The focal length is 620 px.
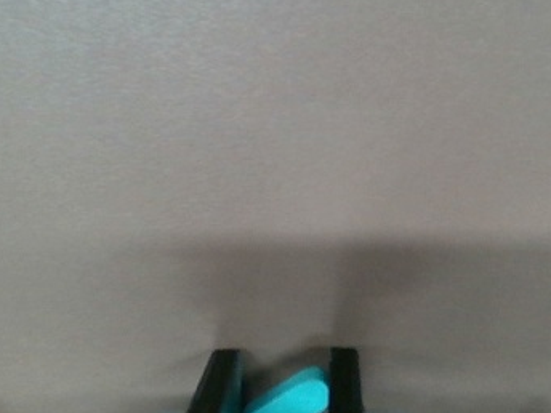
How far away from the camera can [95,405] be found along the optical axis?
0.548 ft

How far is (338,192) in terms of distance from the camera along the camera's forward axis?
157 millimetres

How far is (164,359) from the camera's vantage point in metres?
0.17

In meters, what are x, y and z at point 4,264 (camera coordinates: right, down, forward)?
(-0.068, 0.014, 0.163)

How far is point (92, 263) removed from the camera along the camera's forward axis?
162mm

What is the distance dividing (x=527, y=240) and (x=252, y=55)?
8.5 centimetres

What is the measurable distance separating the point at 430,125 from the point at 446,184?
16 mm

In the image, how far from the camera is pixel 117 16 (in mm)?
153

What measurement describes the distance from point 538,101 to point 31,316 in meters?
0.14

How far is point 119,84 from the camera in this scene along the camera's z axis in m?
0.15

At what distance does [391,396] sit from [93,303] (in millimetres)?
80

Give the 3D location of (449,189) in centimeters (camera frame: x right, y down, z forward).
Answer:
(4.5, -0.4, 15.6)

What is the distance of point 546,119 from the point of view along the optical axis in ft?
0.50

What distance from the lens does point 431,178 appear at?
0.511ft

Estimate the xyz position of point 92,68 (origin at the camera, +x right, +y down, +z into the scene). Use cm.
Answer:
(-4.5, -3.4, 15.5)

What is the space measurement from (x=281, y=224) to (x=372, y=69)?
1.79 inches

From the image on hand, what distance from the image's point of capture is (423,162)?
0.509ft

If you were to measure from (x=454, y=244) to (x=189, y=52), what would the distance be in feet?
0.27
